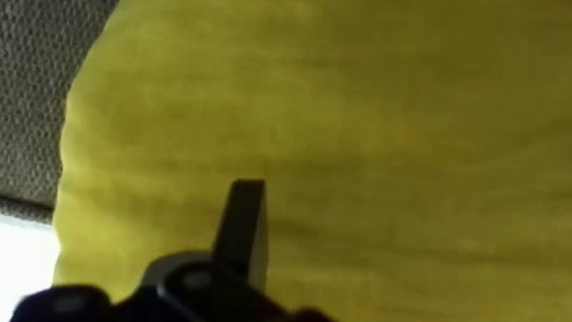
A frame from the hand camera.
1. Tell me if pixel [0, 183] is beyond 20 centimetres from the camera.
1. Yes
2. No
1
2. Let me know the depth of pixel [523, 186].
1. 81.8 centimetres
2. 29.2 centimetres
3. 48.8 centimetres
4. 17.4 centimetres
4
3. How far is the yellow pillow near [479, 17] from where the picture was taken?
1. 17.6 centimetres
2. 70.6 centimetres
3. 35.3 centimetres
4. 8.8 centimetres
1
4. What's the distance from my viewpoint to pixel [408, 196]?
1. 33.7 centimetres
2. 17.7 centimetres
2
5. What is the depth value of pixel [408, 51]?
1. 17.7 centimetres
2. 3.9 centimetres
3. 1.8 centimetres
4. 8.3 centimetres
1
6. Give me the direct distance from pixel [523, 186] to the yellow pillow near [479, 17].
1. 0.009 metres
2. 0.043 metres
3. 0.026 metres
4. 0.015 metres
2
